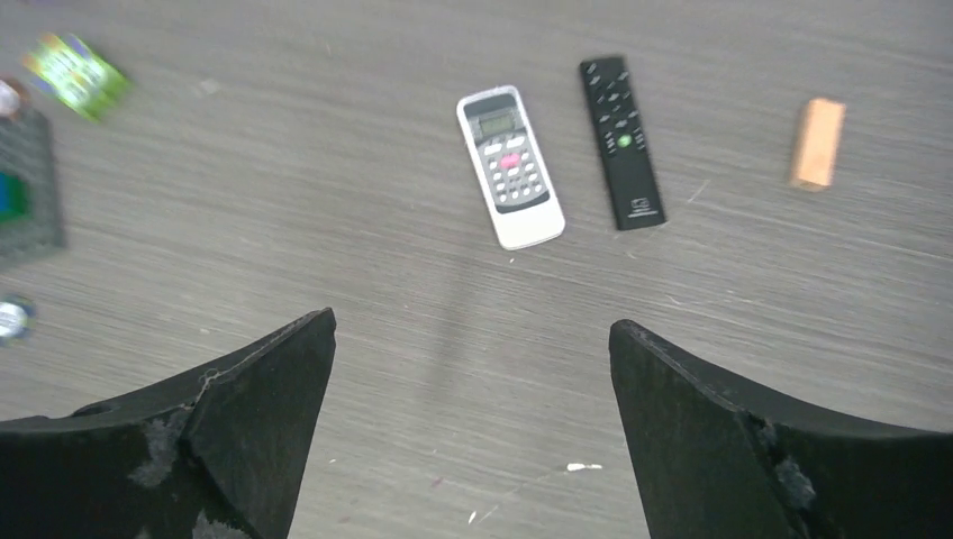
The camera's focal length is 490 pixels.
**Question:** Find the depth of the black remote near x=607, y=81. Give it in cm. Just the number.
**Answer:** 41.0

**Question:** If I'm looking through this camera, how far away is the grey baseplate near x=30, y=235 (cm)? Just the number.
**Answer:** 39.0

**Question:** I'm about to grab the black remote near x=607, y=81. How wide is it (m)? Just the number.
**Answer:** 0.038

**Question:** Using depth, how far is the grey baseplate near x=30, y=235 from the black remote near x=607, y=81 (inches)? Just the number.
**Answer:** 19.3

